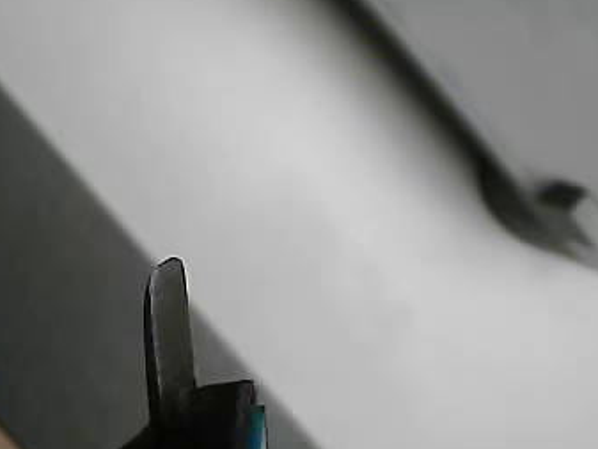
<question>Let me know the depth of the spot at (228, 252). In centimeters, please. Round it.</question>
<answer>~32 cm</answer>
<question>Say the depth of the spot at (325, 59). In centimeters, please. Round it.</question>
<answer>~32 cm</answer>
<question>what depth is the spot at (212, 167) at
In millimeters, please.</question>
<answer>~315 mm</answer>
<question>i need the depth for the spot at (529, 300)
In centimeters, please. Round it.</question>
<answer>~33 cm</answer>
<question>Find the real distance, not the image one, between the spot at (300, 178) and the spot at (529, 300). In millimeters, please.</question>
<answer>~73 mm</answer>
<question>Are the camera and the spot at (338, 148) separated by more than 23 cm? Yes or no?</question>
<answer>yes</answer>
